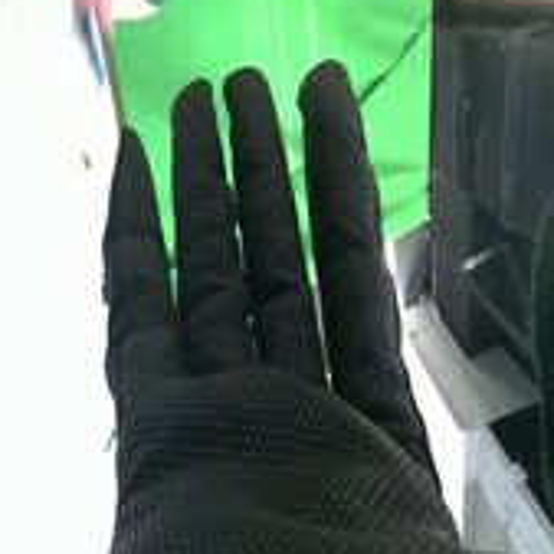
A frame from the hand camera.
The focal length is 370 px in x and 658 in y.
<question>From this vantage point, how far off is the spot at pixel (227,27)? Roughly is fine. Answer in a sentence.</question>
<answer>The camera is separated from the spot at pixel (227,27) by 1.2 meters.</answer>
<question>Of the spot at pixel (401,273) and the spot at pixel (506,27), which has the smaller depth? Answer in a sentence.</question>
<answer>In the comparison between the spot at pixel (401,273) and the spot at pixel (506,27), the closer to the camera is the spot at pixel (506,27).</answer>
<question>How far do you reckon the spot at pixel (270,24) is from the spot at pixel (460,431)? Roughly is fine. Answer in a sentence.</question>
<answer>The vector from the spot at pixel (270,24) to the spot at pixel (460,431) has a length of 1.7 meters.</answer>
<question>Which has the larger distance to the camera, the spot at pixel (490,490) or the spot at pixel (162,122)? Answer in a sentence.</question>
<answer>Of the spot at pixel (490,490) and the spot at pixel (162,122), the more distant from the viewpoint is the spot at pixel (490,490).</answer>
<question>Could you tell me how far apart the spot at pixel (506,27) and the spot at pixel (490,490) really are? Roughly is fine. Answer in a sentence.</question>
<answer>Between the spot at pixel (506,27) and the spot at pixel (490,490), the distance is 1.4 meters.</answer>
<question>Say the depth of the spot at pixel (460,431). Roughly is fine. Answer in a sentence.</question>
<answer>The spot at pixel (460,431) is at a depth of 2.2 meters.</answer>
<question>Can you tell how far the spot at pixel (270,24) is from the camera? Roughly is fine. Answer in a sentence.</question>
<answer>From the viewpoint of this photo, the spot at pixel (270,24) is 1.2 meters away.</answer>
